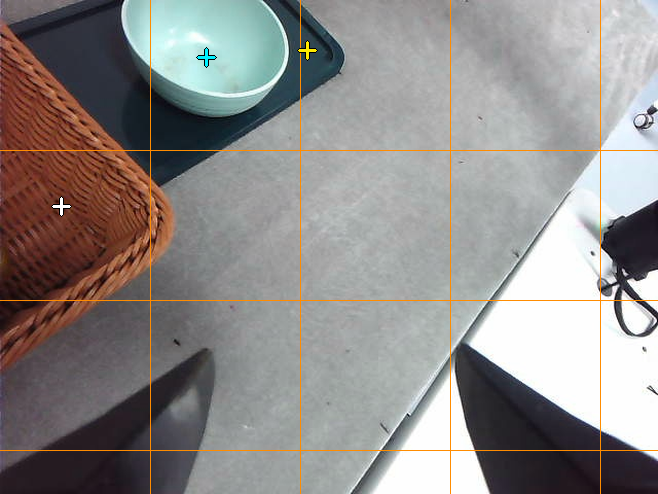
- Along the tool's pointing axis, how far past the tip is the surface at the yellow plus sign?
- 0.390m
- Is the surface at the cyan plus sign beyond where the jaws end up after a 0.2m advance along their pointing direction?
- Yes
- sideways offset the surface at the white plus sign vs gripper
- Left by 0.182m
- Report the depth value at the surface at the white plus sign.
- 0.309m
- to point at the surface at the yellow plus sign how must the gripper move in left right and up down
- Left by 0.029m, up by 0.091m
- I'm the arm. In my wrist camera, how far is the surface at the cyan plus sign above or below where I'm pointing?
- Up by 0.083m
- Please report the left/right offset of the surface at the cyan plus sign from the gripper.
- Left by 0.114m
